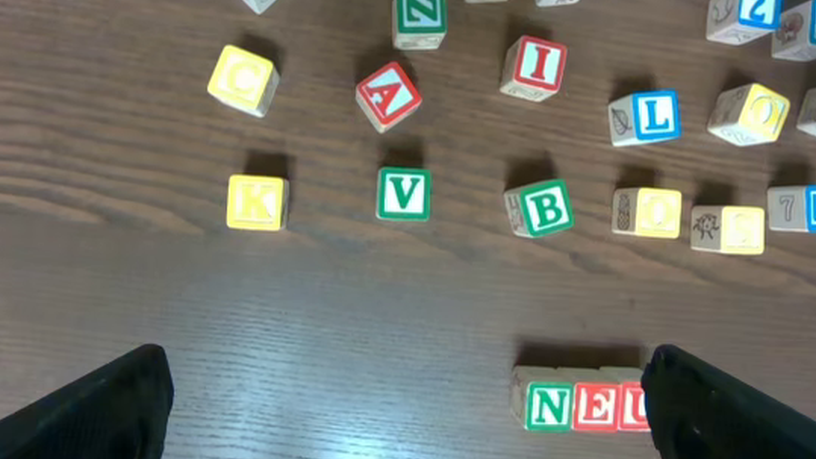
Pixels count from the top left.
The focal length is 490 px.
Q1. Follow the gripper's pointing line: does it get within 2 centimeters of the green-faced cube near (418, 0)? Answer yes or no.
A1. No

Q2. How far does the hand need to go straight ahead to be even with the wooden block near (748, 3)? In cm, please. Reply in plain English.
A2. The approach depth from the fingertips to the wooden block near (748, 3) is about 27.0 centimeters.

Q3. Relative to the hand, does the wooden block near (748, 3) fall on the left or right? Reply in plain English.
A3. Horizontally, the wooden block near (748, 3) is offset from the gripper to the right.

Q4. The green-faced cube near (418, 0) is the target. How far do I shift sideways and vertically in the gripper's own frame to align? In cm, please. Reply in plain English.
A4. In the end effector's frame, pointing the fingers straight at the green-faced cube near (418, 0) calls for a shift of 1.0 centimeters to the right and 5.0 centimeters up.

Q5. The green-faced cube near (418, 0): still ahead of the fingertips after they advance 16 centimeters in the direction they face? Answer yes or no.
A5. Yes

